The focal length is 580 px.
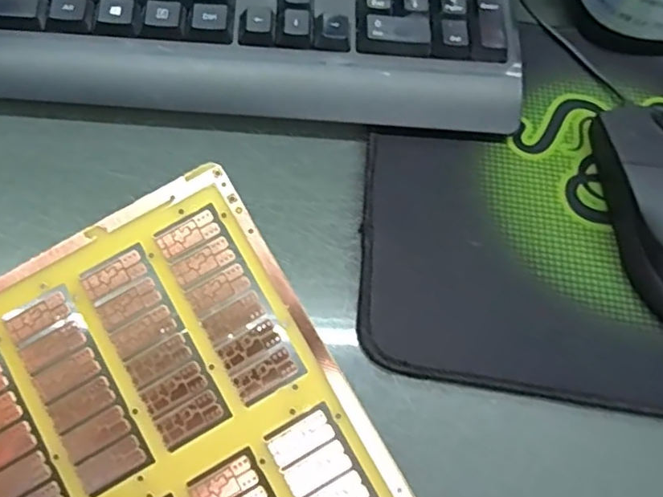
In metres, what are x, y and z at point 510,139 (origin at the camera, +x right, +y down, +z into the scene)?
(0.089, -0.058, 0.321)

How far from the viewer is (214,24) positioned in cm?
27.8

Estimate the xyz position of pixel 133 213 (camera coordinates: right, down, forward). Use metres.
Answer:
(-0.073, -0.013, 0.202)

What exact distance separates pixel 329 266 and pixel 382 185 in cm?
5.1

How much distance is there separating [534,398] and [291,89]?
17.6cm

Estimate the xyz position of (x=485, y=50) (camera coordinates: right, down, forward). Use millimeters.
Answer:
(74, -101, 306)

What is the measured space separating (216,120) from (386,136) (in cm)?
8.9

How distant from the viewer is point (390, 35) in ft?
0.970

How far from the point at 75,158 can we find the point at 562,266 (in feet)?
0.787

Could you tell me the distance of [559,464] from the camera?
0.269m

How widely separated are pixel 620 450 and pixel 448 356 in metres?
0.074

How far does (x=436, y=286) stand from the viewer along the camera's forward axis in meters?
0.281

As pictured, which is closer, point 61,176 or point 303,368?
point 303,368

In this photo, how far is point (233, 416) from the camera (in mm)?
204

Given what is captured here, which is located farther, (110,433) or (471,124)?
(471,124)

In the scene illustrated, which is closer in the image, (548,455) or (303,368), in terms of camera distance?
(303,368)

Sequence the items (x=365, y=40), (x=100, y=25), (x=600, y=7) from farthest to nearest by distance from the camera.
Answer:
(x=600, y=7)
(x=365, y=40)
(x=100, y=25)

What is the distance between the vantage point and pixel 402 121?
0.993 ft

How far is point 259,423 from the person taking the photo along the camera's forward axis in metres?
0.206

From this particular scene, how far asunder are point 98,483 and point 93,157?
0.157m

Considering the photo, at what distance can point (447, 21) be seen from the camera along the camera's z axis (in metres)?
0.304

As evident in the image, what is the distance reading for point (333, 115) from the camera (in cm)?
29.7

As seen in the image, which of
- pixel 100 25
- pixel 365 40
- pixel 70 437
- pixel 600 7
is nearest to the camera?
pixel 70 437
